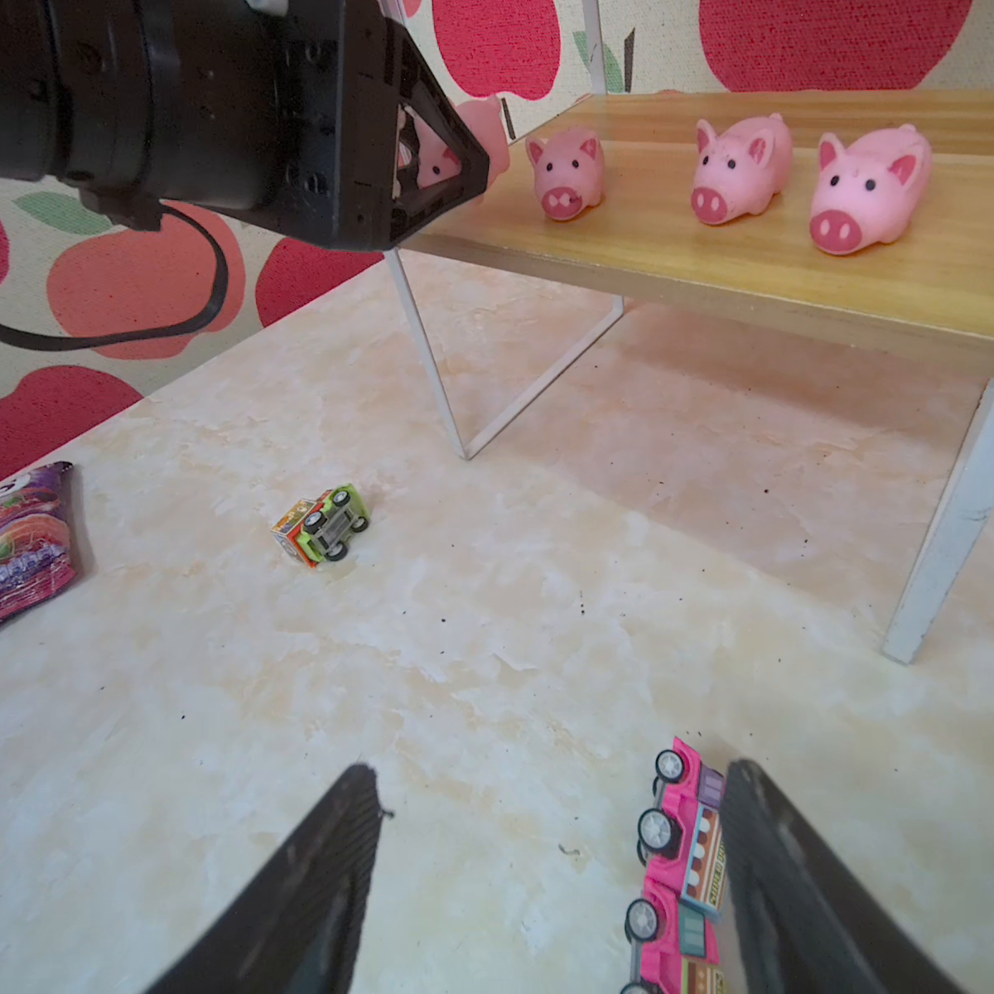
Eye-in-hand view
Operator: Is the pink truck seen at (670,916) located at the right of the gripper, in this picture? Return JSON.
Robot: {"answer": true}
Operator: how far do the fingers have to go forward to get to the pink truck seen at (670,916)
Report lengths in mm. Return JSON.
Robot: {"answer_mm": 44}
